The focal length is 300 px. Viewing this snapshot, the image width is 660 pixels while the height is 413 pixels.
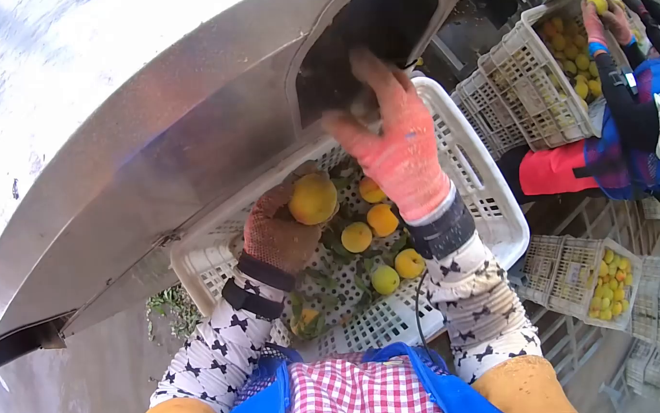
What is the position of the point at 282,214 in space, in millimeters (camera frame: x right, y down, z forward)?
(-55, 9, 345)

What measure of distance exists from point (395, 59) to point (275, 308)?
36.5 cm

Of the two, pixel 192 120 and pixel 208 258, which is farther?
pixel 208 258

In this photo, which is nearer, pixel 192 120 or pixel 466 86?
pixel 192 120

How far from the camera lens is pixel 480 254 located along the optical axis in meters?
0.27

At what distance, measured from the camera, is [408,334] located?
445 mm

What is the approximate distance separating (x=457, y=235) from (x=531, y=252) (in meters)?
1.49

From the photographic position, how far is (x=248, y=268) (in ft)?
1.05

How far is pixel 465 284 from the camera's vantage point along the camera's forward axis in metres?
0.27

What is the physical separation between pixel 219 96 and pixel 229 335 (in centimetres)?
25.1

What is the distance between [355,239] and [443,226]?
40.9 centimetres

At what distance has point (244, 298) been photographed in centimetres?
30.4

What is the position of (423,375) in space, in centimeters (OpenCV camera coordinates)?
(7.7, 13.5, 20.2)

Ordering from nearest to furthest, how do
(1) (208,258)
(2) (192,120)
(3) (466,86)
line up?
(2) (192,120), (1) (208,258), (3) (466,86)

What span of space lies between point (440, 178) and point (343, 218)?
433mm

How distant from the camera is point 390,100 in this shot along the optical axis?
0.23m

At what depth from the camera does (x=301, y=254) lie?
0.34 metres

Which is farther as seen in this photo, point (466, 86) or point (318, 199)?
point (466, 86)

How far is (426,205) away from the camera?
0.26m

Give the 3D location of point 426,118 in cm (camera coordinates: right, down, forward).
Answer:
(8.3, -7.4, 23.5)

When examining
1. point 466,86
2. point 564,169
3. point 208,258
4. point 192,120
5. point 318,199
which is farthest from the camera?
point 466,86

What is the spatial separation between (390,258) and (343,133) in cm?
50.2

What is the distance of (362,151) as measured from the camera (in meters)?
0.25
